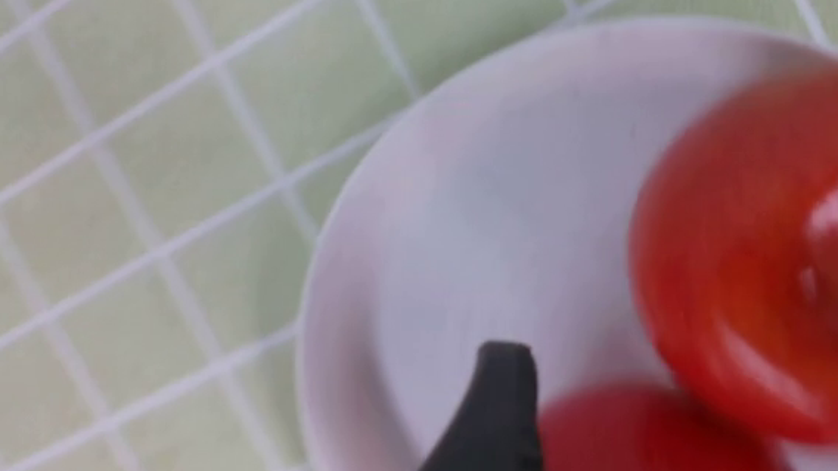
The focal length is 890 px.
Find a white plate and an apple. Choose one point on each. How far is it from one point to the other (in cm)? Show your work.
White plate: pixel (477, 228), depth ≈ 25.7 cm
Apple: pixel (788, 223), depth ≈ 16.3 cm
Gap in the image plane ≈ 5.5 cm
Depth gap = 25.7 - 16.3 = 9.4 cm
Total distance = √(gap in the image plane² + depth gap²) = √(5.5² + 9.4²) = 10.9 cm
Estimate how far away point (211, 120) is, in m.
0.281
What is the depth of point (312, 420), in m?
0.261
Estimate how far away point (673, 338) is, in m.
0.179
